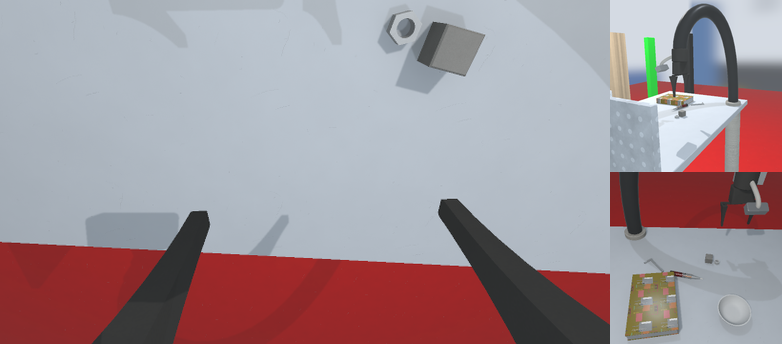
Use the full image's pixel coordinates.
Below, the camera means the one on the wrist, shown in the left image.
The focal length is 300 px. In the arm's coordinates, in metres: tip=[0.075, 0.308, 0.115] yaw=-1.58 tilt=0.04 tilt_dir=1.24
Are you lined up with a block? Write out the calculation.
Block: pixel (450, 48)
Going straight down, the gripper lands at: (314, 109)
Error right in the picture ≈ 0.088 m
Error up in the picture ≈ 0.048 m
Picture right, in the arm's axes = (cos(yaw), sin(yaw)) = (cos(-1.58), sin(-1.58)) = (-0.009, -1.000)
Picture up, in the arm's axes = (-sin(yaw), cos(yaw)) = (1.000, -0.009)
Move = error right × picture right + error up × picture up = 0.088 × (-0.009, -1.000) + 0.048 × (1.000, -0.009) = (0.047, -0.088) m
Goal = tip + move = (0.075, 0.308) + (0.047, -0.088) = (0.122, 0.220) m
Distance to move = √(0.047² + (-0.088)²) = 0.100 m
Lined up (within 0.02 m)? 0.100 ≥ 0.02, so no
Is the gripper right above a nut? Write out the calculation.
Nut: pixel (413, 28)
Going straight down, the gripper lands at: (314, 109)
Error right in the picture ≈ 0.068 m
Error up in the picture ≈ 0.059 m
Picture right, in the arm's axes = (cos(yaw), sin(yaw)) = (cos(-1.58), sin(-1.58)) = (-0.009, -1.000)
Picture up, in the arm's axes = (-sin(yaw), cos(yaw)) = (1.000, -0.009)
Move = error right × picture right + error up × picture up = 0.068 × (-0.009, -1.000) + 0.059 × (1.000, -0.009) = (0.058, -0.069) m
Goal = tip + move = (0.075, 0.308) + (0.058, -0.069) = (0.133, 0.239) m
Distance to move = √(0.058² + (-0.069)²) = 0.090 m
Lined up (within 0.02 m)? 0.090 ≥ 0.02, so no
